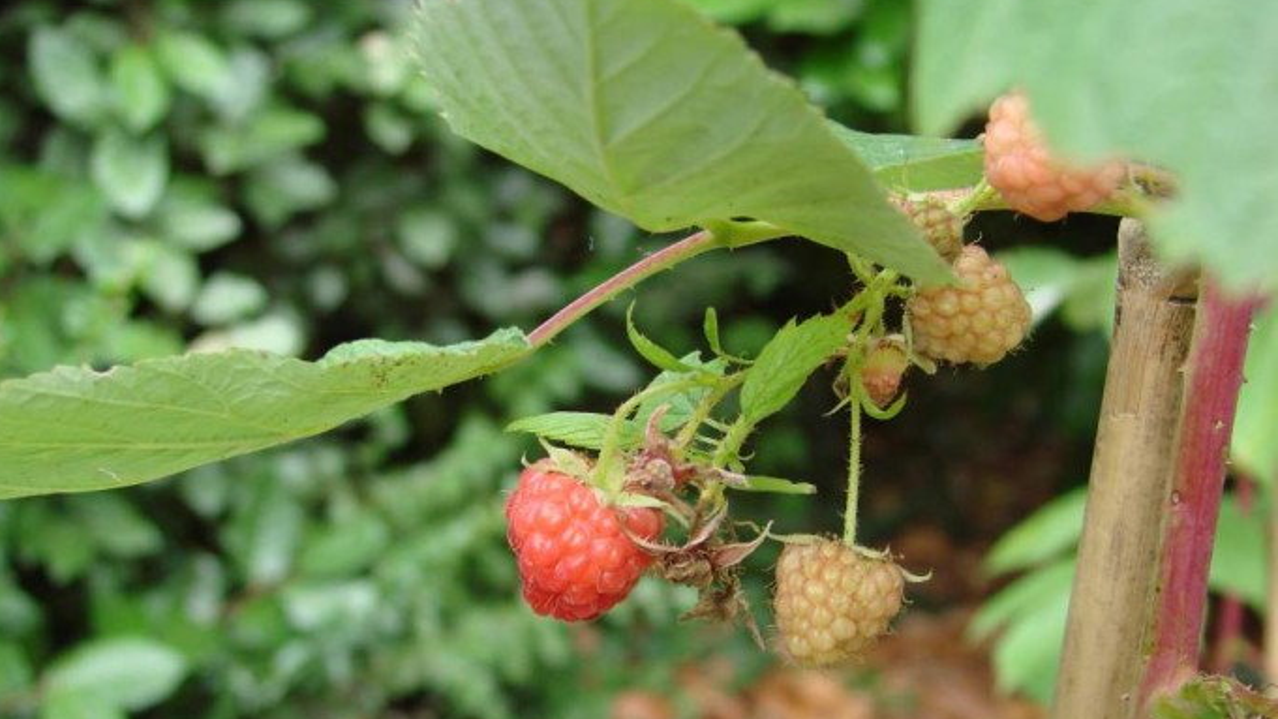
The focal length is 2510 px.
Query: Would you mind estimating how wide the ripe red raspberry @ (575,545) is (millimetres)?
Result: Around 20 millimetres
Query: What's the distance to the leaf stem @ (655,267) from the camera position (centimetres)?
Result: Around 28.6 centimetres
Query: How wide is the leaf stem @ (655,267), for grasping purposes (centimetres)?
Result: Around 0.2 centimetres
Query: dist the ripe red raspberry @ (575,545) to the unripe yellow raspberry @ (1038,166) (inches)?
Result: Around 3.1 inches
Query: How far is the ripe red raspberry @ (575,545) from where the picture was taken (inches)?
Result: Around 12.5 inches
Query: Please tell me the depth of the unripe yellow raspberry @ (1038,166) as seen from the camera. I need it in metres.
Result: Around 0.274 metres
